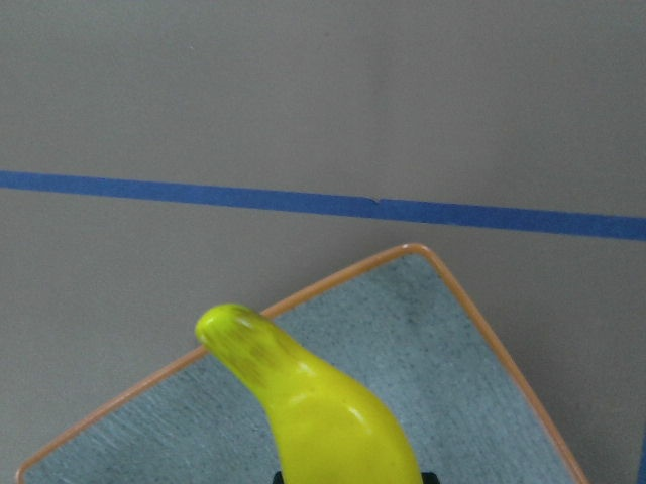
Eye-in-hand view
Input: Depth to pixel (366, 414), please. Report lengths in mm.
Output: 126 mm.
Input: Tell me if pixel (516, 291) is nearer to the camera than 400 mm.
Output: Yes
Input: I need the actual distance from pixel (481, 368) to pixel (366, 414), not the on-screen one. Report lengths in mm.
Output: Just about 72 mm.
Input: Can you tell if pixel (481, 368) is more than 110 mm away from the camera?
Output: Yes
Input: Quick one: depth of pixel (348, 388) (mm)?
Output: 130 mm.
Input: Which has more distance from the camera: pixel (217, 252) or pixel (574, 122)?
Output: I'd go with pixel (217, 252).
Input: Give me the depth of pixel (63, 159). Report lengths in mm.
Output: About 257 mm from the camera.
